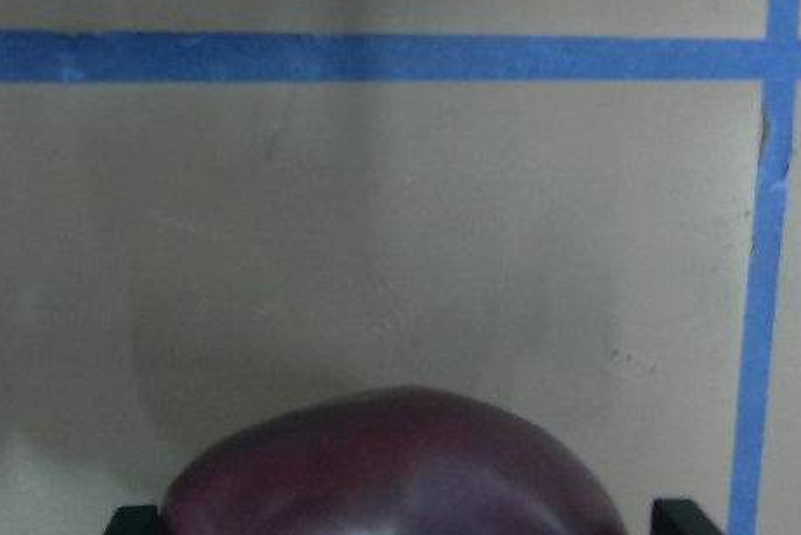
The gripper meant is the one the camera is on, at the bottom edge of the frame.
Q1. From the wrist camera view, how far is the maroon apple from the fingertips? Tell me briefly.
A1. Something like 2.2 centimeters.

